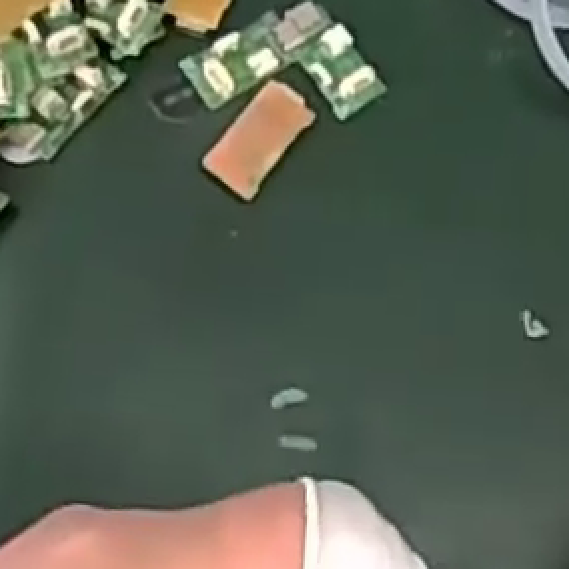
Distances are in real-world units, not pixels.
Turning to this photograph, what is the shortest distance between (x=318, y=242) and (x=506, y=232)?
50 mm

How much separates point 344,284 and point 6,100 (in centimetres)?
9.9

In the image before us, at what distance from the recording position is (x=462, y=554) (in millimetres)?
336

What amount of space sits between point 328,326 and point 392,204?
3.7 cm

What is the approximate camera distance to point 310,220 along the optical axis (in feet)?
1.156

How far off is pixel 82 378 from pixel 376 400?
0.242 ft

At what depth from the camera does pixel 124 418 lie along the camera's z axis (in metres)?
0.334

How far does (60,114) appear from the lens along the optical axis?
35.2 centimetres

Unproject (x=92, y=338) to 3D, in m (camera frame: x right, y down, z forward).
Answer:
(-0.048, 0.013, 0.340)

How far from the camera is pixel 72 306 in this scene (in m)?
0.342

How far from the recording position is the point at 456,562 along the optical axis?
335mm

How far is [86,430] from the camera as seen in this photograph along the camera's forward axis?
0.333 meters

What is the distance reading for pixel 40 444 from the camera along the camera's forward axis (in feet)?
1.094

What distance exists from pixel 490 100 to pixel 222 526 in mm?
174

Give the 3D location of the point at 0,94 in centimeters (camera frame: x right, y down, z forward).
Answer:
(-7.3, -4.9, 34.7)

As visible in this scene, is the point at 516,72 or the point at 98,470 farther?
the point at 516,72

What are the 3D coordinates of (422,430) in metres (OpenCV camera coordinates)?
(0.035, 0.037, 0.341)

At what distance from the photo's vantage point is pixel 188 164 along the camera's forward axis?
1.151 feet

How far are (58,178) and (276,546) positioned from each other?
0.152m
